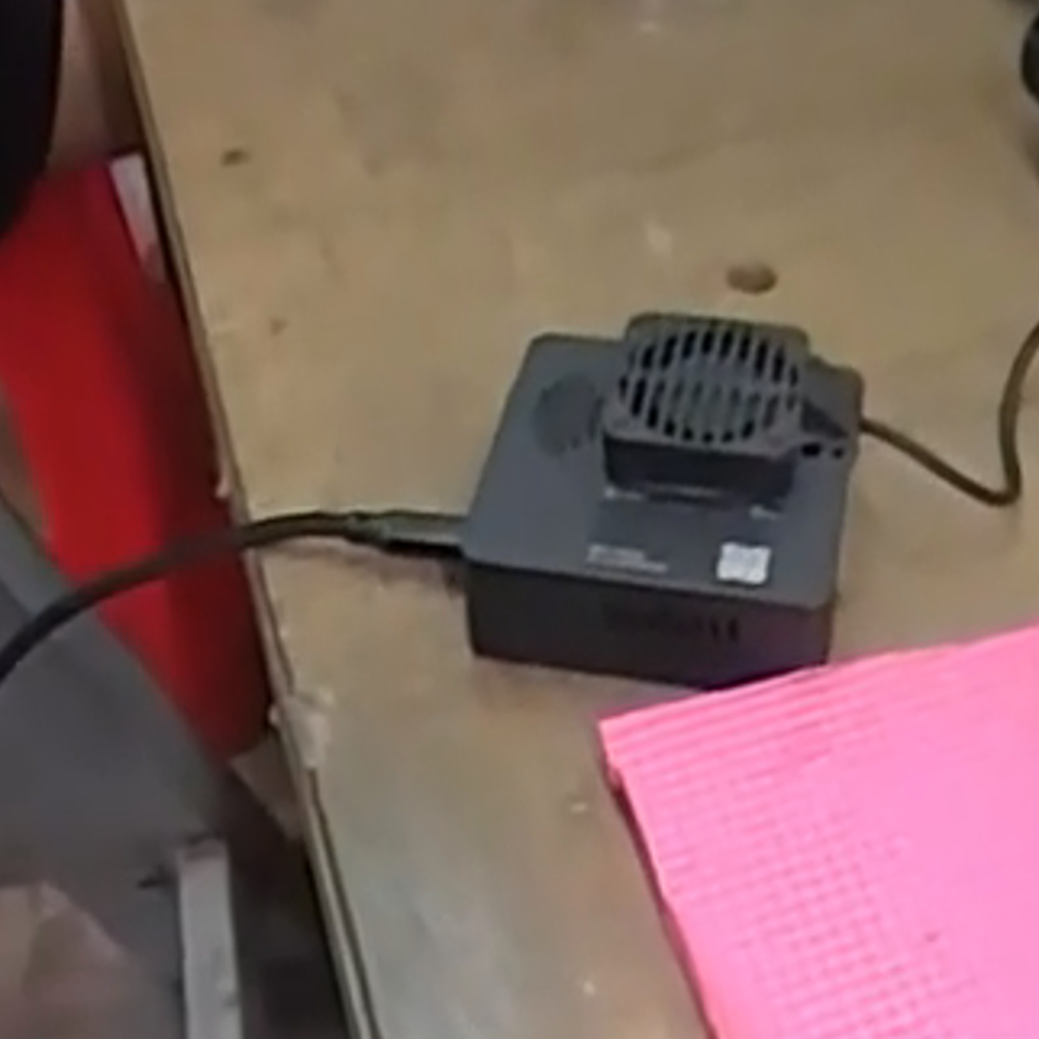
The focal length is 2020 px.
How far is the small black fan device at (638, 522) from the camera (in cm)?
43.7
